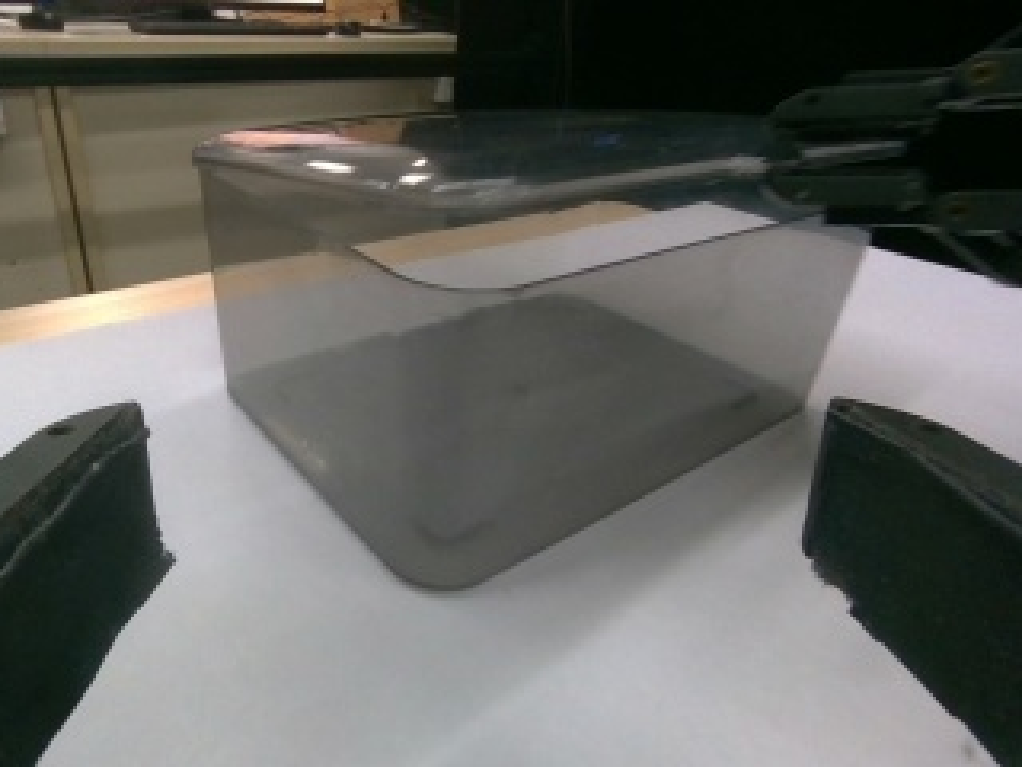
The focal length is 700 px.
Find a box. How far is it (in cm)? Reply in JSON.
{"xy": [528, 295], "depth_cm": 16.5}
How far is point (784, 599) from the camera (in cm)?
21.4
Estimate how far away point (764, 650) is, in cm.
19.6
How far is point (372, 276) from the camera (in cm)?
17.6
